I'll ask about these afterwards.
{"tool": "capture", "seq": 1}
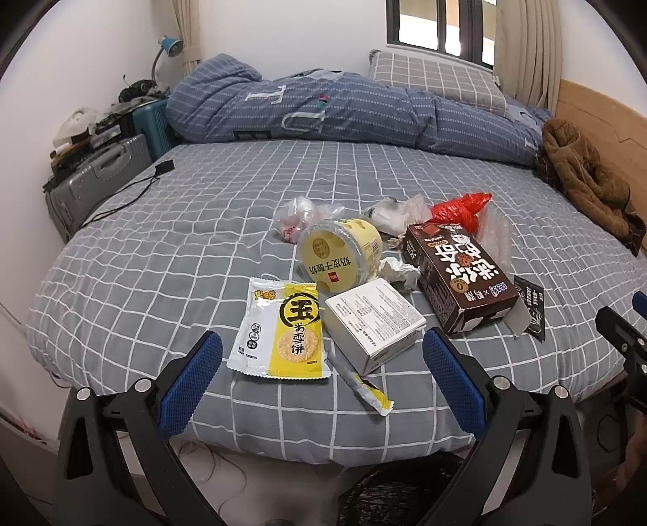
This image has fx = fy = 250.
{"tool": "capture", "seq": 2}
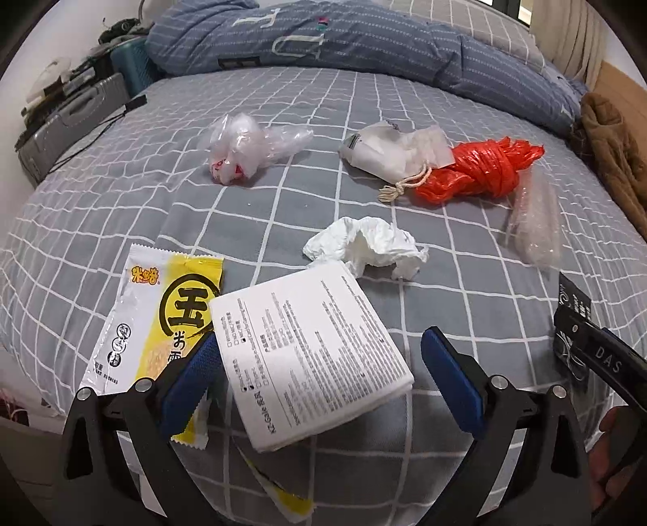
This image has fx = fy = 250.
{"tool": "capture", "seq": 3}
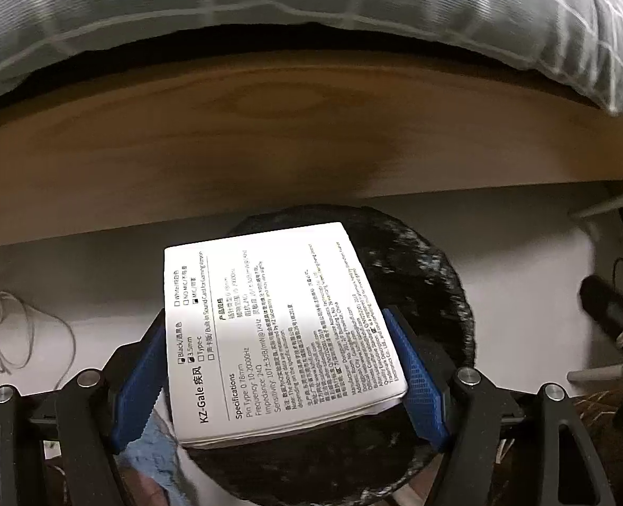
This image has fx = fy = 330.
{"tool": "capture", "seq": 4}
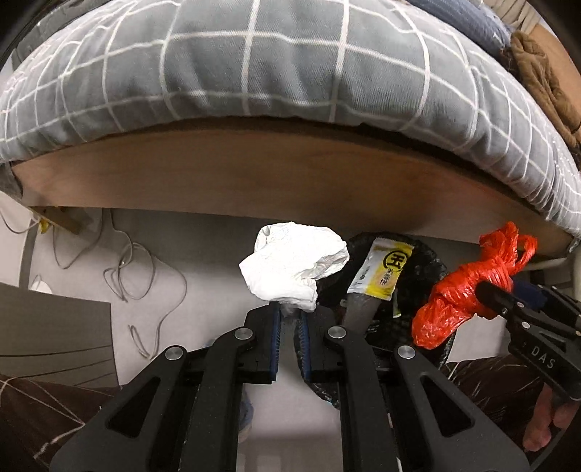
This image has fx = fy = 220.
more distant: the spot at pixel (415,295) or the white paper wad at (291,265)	the spot at pixel (415,295)
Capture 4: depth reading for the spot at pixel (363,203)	24.5 centimetres
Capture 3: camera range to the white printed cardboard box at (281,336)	9.3 centimetres
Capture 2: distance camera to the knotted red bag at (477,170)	18.1 centimetres
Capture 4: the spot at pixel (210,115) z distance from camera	11.7 centimetres
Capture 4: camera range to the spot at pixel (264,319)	9.0 centimetres
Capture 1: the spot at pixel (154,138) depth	77.0 centimetres
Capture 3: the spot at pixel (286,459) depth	28.8 centimetres
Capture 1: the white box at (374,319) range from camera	21.2 centimetres
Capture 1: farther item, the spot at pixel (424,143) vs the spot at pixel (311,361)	the spot at pixel (424,143)
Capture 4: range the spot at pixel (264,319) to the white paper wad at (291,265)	2.6 centimetres
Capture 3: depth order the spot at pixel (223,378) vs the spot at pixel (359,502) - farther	the spot at pixel (359,502)
